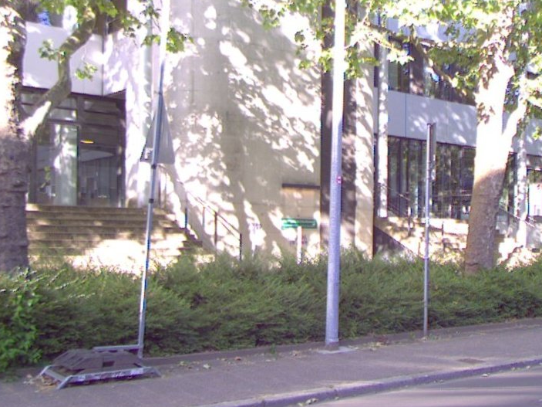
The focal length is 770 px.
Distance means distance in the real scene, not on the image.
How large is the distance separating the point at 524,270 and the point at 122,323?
8354mm

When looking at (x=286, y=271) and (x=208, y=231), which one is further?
(x=208, y=231)

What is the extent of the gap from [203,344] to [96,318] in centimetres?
143

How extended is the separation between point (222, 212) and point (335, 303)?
9171 mm

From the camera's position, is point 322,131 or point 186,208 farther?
point 322,131

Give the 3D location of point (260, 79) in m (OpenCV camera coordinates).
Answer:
(-0.23, -3.07, 20.03)

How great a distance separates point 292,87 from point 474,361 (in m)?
12.1

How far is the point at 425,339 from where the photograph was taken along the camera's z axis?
1130cm

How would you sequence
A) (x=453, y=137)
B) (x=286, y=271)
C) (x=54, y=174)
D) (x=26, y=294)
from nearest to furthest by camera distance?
(x=26, y=294)
(x=286, y=271)
(x=54, y=174)
(x=453, y=137)

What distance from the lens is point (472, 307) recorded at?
12641mm

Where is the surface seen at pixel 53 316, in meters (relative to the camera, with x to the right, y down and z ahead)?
(-2.33, 1.17, 8.36)

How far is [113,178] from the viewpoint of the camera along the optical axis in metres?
25.0

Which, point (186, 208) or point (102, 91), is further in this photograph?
point (102, 91)

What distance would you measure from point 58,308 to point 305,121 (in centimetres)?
1322

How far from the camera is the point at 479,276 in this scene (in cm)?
1351

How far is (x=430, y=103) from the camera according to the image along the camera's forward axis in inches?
1220

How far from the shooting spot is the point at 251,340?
10.0m

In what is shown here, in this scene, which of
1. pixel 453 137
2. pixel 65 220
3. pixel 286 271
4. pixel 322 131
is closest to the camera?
pixel 286 271

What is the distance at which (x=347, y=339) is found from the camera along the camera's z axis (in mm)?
10831

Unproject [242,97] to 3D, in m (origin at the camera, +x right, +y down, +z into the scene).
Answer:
(-0.70, -2.57, 19.65)

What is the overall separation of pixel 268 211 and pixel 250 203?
0.60 meters

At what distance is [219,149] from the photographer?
19324 mm

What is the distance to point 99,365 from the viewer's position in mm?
8001
